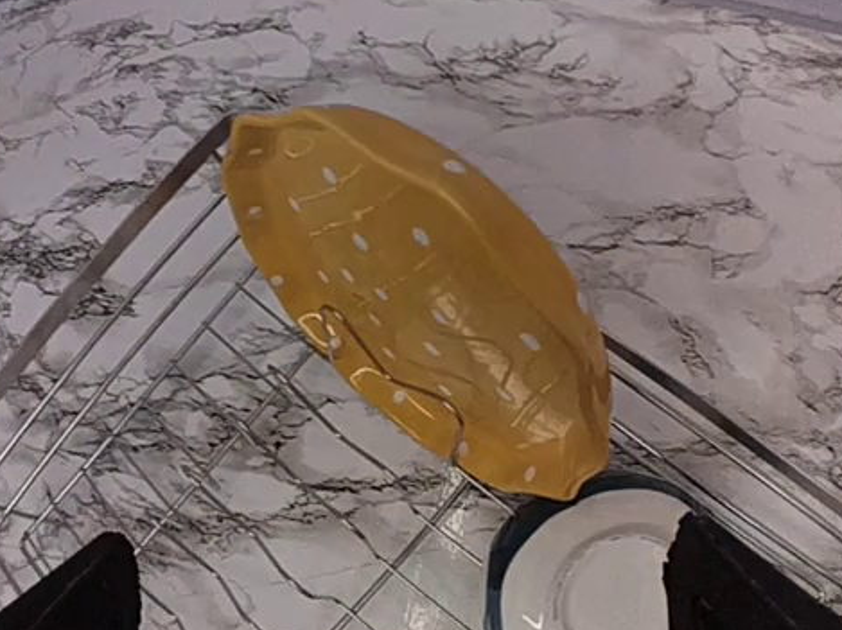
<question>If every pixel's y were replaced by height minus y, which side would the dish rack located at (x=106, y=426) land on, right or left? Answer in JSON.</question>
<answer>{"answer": "left"}</answer>
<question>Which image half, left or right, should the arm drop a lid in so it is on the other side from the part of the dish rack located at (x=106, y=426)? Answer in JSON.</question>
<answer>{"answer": "right"}</answer>
